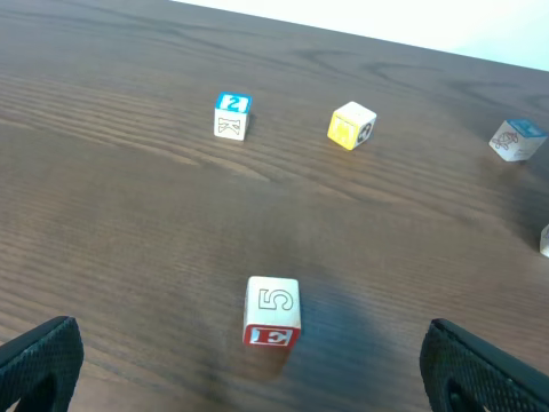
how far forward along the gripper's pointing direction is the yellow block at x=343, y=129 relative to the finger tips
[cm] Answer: 27.5 centimetres
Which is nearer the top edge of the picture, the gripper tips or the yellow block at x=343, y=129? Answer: the yellow block at x=343, y=129
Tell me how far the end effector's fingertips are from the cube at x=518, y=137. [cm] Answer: 38.0 centimetres
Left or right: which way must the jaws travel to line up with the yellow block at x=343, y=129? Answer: right
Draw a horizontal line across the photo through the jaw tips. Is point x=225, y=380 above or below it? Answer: below
